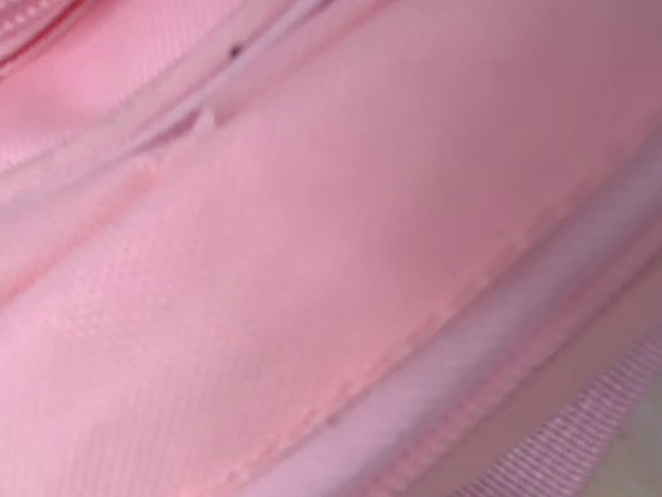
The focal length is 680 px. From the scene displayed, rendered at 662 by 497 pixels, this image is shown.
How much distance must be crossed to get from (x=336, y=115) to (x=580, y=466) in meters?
0.069

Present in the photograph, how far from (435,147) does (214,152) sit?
26 millimetres

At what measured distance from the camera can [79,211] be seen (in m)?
0.085

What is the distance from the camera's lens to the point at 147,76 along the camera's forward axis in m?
0.095

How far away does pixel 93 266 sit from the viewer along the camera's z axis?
80 mm

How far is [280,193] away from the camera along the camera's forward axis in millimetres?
85

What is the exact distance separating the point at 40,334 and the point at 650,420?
0.100m

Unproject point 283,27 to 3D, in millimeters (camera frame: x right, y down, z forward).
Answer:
(-7, -26, 96)

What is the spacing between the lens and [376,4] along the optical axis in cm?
9.5

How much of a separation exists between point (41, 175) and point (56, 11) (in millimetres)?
24

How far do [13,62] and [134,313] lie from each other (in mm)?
45

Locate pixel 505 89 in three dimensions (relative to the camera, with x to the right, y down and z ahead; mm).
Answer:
(19, -16, 93)

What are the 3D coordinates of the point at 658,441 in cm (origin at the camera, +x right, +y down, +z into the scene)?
(5.1, 3.0, 12.5)

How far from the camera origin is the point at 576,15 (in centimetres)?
9.7

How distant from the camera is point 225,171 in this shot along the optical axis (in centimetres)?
8.5

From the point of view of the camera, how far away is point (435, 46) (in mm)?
92

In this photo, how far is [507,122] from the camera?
0.092 metres
